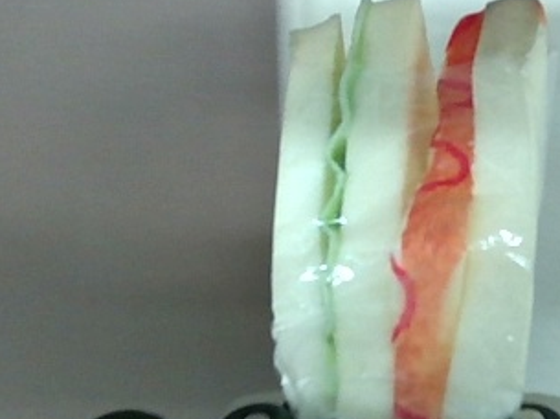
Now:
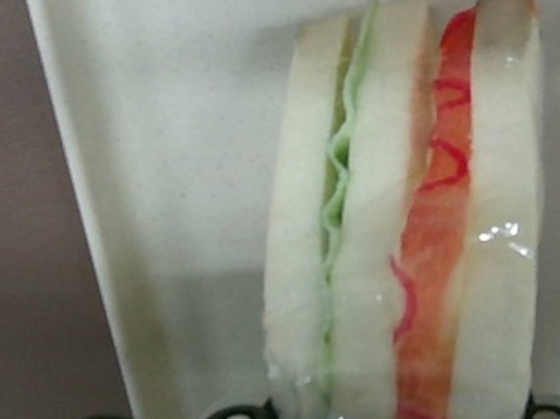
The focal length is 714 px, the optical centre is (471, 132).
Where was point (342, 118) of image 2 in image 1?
moved
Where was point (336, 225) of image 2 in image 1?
moved
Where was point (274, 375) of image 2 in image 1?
moved
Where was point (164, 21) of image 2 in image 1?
hidden
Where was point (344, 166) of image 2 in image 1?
moved
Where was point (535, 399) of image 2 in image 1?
on the gripper
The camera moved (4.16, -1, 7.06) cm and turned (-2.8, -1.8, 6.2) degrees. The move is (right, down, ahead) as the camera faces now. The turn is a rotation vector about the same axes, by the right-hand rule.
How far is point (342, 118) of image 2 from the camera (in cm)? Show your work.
In image 1: it moved, so can't triangulate
Depth ~ 13.6 cm
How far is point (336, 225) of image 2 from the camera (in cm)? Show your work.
In image 1: it moved, so can't triangulate
Depth ~ 12.1 cm
